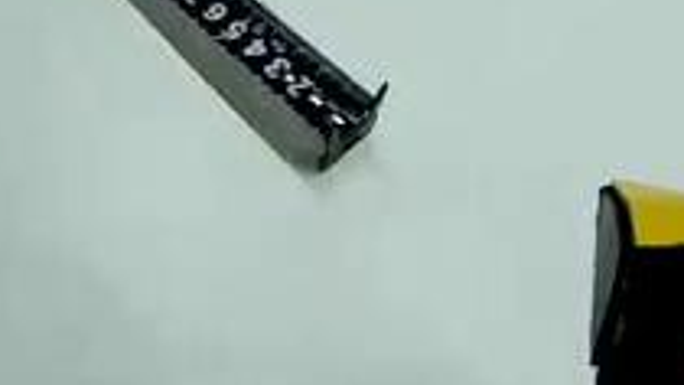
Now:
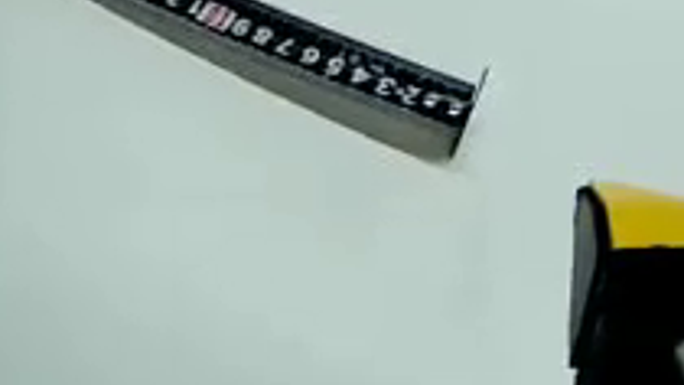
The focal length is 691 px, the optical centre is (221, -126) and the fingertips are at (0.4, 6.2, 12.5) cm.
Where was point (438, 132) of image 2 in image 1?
[310, 136]
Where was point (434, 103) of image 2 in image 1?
[320, 103]
